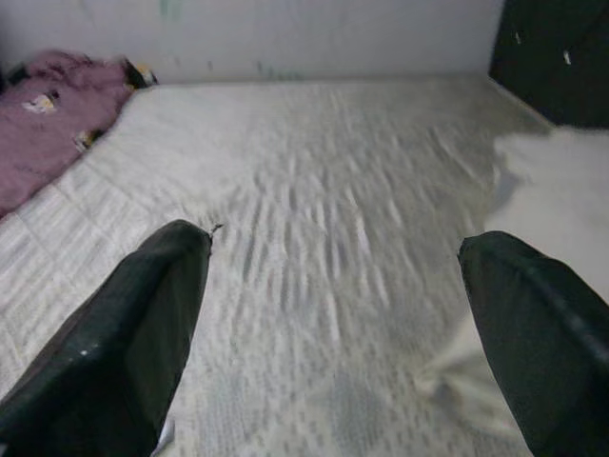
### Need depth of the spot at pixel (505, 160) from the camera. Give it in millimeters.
Roughly 697 mm.

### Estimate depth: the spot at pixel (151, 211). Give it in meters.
Roughly 0.782 m.

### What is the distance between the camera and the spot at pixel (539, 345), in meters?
Roughly 0.071 m.

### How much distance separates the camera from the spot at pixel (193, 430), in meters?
Roughly 0.433 m.

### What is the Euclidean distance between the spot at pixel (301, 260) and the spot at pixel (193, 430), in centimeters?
Roughly 30.2 cm.

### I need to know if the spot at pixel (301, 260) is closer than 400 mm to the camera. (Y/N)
N.

